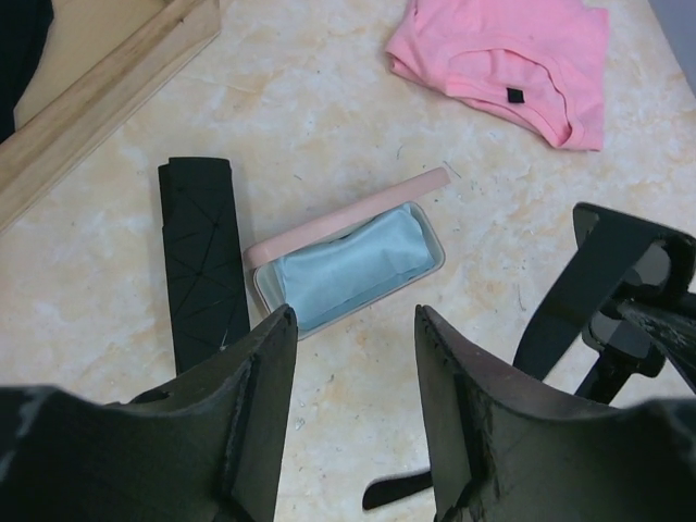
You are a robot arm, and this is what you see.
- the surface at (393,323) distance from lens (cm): 37.0
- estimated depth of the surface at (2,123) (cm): 30.7
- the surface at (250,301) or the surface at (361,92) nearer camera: surface at (250,301)
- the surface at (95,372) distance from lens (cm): 30.7
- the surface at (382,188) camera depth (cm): 39.5
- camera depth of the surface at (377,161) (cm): 39.9
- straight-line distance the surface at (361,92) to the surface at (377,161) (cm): 7.2
